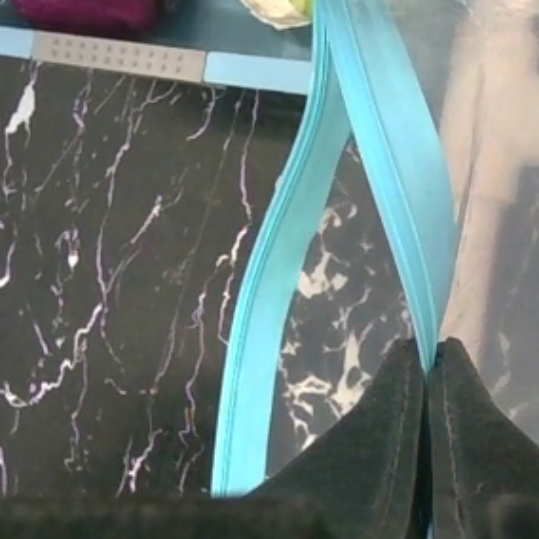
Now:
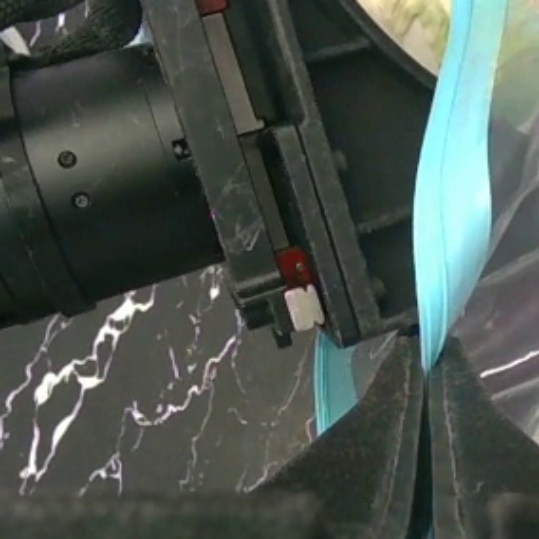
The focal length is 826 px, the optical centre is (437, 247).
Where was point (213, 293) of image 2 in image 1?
[72, 260]
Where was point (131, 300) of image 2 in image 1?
out of view
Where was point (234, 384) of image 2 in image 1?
[107, 354]
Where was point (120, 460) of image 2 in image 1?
out of view
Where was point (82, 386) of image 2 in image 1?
out of view
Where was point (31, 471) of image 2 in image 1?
out of view
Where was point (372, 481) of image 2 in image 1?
on the gripper
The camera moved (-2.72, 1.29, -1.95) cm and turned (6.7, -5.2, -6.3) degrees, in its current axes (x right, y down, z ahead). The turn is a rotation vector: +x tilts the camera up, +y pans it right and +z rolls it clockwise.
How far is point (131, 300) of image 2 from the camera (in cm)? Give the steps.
In image 1: out of view, so can't triangulate
Depth ≈ 46.5 cm
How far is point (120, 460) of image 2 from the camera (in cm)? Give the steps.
In image 1: out of view, so can't triangulate
Depth ≈ 44.6 cm
